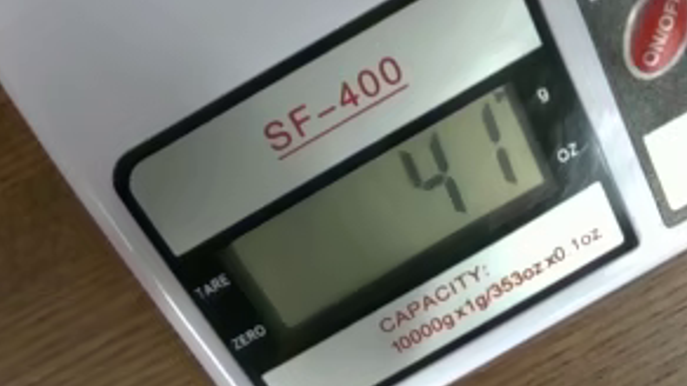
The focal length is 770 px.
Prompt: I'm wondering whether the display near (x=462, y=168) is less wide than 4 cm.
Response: Yes

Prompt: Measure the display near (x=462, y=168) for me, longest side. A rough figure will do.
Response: About 5 cm

